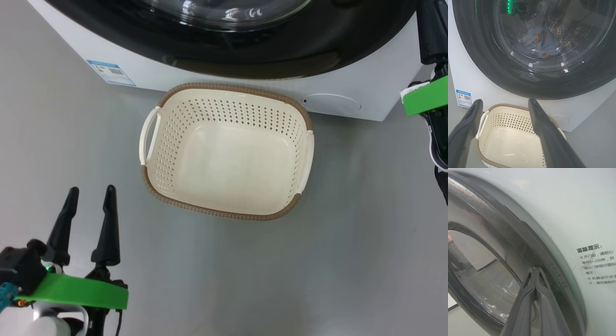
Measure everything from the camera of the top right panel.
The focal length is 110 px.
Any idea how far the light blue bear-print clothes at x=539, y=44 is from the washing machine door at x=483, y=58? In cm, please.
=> 22.5
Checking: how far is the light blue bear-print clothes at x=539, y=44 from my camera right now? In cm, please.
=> 43.6
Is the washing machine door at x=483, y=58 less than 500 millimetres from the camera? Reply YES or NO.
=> YES
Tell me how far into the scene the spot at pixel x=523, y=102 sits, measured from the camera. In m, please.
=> 0.462
